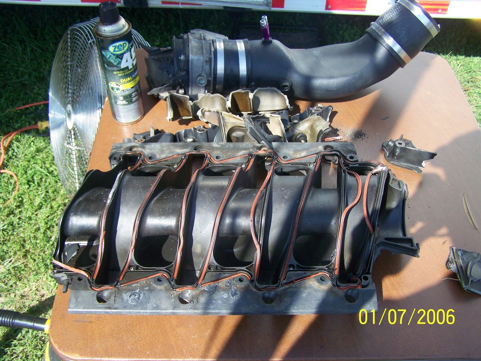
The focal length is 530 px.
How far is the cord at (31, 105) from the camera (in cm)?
219.1
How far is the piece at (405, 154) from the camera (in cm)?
101.3
